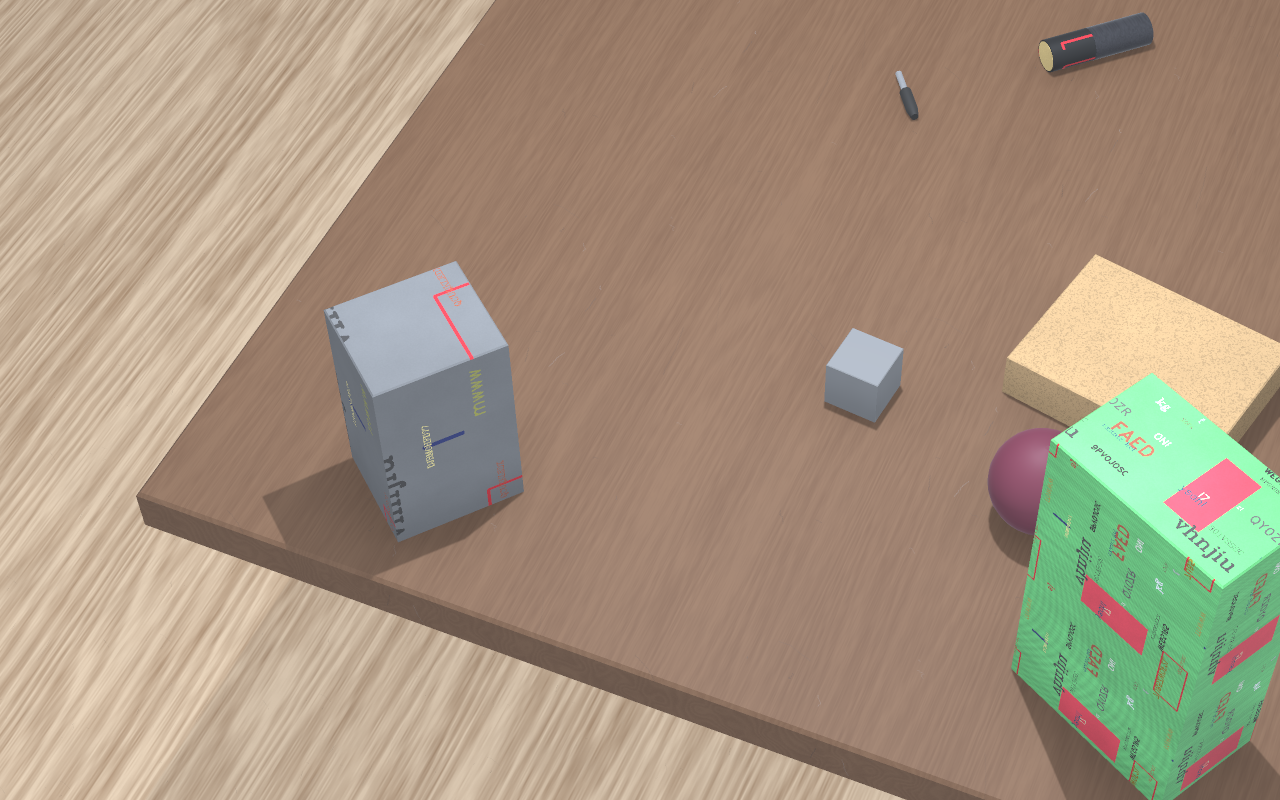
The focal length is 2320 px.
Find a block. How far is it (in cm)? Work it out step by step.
Position in the image: (863, 375)
Edges: (848, 410), (878, 338)
Apparent size = √((878 - 848)² + (410 - 338)²) = 78 px
Physical size ≈ 4.3 cm
Depth = focal length × physical size / apparent size = 2320 × 4.3 / 78 = 127.9 cm
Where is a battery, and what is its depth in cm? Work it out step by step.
Position in the image: (1095, 42)
Edges: (1040, 57), (1151, 26)
Apparent size = √((1151 - 1040)² + (57 - 26)²) = 115 px
Physical size ≈ 7.4 cm
Depth = focal length × physical size / apparent size = 2320 × 7.4 / 115 = 149.3 cm
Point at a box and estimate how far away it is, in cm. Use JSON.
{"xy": [1153, 588], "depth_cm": 102.2}
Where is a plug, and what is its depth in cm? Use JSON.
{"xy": [907, 97], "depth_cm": 143.5}
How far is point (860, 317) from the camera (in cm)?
132.9
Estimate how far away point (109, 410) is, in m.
2.308
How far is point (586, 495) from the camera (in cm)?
125.1
